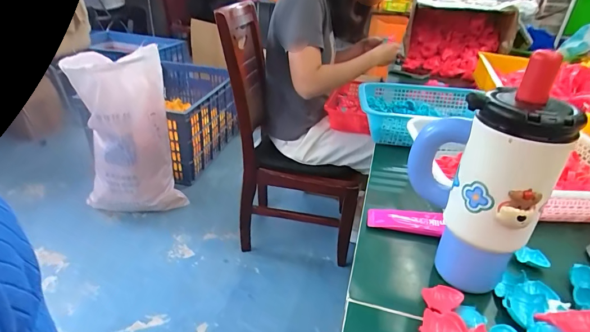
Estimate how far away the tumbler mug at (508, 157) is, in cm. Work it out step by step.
Edge pixels: (557, 51), (445, 283)
Physical size ≈ 30.9 cm
Apparent size = √((557 - 445)² + (283 - 51)²) = 258 px
Focal length ≈ 350 px
Depth = focal length · physical size / apparent size = 350 · 30.9 / 258 = 41.9 cm
